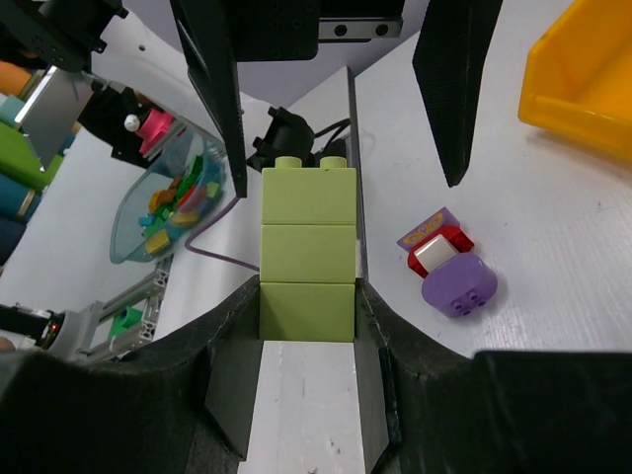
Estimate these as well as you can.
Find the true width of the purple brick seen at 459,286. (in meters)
0.057 m
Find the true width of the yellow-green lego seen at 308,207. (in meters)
0.031 m
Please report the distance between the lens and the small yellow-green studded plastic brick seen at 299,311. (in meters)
0.127 m
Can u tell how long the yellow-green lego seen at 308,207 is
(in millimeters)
57 mm
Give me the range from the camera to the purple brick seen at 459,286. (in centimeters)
34.6 cm
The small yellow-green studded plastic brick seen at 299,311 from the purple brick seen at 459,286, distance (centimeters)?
25.6 cm
